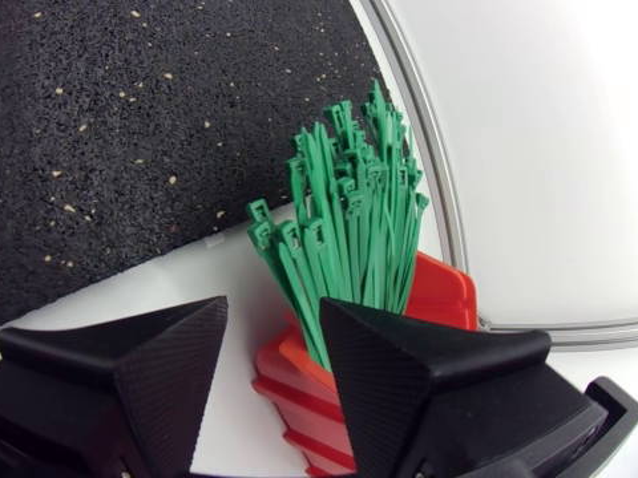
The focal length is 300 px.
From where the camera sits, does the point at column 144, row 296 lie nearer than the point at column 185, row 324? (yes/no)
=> No.
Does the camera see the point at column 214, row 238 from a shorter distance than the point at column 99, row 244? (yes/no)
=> No.
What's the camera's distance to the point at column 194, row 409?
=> 3.5 in or so.
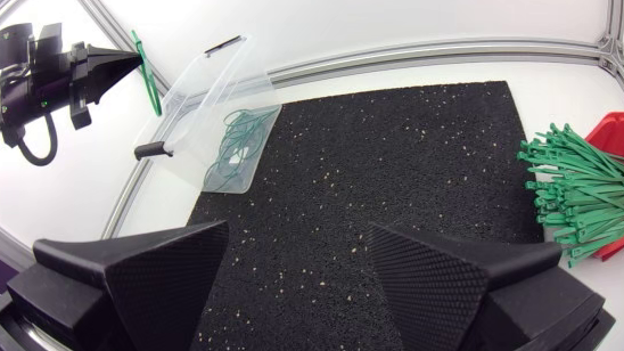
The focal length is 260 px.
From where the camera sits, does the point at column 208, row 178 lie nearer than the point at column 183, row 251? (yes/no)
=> No.
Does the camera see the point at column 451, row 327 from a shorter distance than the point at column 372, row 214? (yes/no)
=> Yes.
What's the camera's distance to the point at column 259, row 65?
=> 18.5 in or so.
